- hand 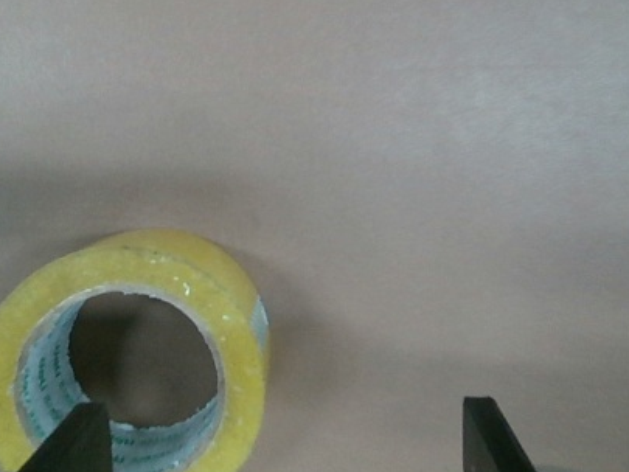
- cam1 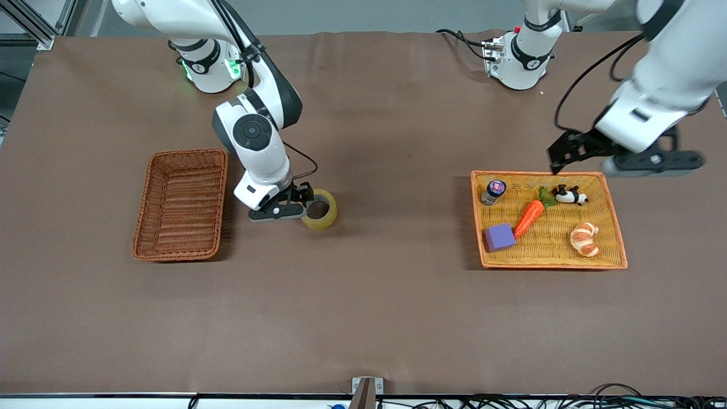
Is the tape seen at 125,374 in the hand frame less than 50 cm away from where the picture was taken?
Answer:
Yes.
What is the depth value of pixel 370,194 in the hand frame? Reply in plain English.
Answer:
I'd estimate 26.2 cm.
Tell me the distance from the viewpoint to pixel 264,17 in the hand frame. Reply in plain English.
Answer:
25.0 cm or so.
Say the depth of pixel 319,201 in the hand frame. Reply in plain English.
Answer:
Looks like 26.1 cm.
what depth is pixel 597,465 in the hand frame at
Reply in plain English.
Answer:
About 27.9 cm from the camera.
